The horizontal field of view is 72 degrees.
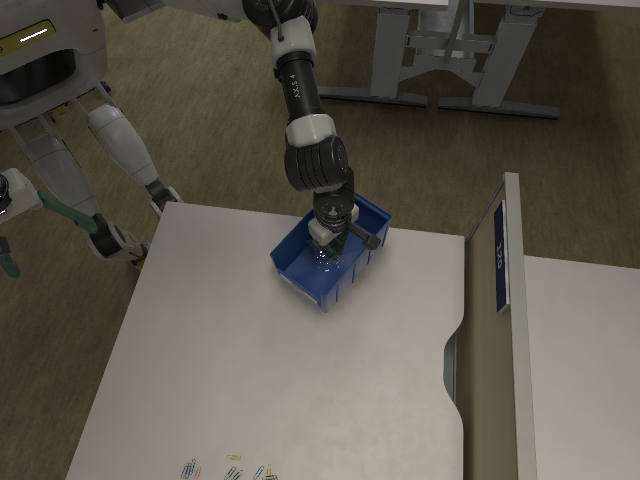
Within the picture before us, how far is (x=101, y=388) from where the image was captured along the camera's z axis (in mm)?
922

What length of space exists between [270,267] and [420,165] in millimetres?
1250

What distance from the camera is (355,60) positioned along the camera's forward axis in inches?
94.10

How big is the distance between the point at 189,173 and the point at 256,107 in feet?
1.636

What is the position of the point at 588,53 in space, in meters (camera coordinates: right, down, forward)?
(1.438, -0.999, 2.361)

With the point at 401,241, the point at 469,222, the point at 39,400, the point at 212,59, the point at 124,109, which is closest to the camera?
the point at 401,241

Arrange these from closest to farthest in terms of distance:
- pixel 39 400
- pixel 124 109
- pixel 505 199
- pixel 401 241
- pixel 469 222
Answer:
pixel 505 199, pixel 401 241, pixel 39 400, pixel 469 222, pixel 124 109

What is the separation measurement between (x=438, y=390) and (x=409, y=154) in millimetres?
1400

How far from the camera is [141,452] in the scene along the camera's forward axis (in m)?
0.864

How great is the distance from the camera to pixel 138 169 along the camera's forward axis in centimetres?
133.5

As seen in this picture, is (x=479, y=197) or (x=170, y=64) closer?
(x=479, y=197)

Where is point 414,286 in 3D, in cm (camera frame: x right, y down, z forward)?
(21.5, 10.6, 100.4)

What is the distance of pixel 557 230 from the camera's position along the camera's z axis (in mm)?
1884

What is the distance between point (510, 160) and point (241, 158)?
1267 millimetres

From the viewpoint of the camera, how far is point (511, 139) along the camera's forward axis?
211.4cm

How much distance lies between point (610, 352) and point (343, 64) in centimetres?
191.2

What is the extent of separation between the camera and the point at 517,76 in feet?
7.546

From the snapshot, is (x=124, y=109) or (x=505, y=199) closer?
(x=505, y=199)

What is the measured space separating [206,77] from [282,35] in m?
1.841

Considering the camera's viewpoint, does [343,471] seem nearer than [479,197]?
Yes

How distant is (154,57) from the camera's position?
244.9 cm

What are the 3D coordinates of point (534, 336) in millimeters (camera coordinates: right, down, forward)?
(489, 220, 1004)

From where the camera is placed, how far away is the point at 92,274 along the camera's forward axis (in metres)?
1.856
